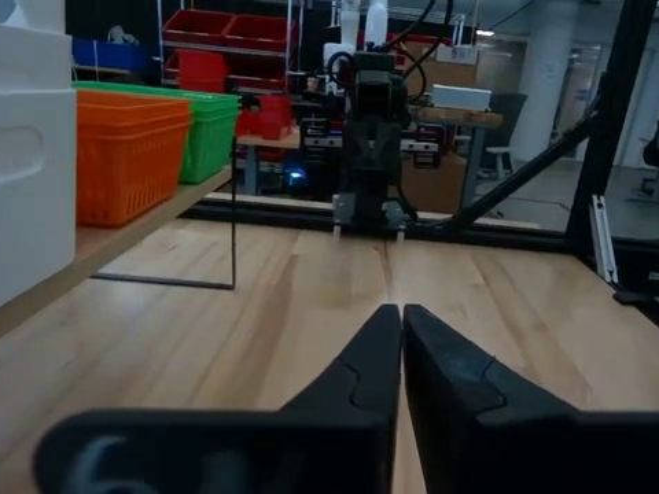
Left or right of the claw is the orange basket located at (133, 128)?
left
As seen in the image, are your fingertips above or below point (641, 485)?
above
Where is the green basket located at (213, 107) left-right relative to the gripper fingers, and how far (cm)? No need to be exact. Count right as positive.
-14
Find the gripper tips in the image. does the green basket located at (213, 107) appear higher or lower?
higher
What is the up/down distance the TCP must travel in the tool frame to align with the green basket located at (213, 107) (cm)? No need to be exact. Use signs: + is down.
-4
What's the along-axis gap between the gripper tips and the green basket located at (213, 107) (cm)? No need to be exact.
29
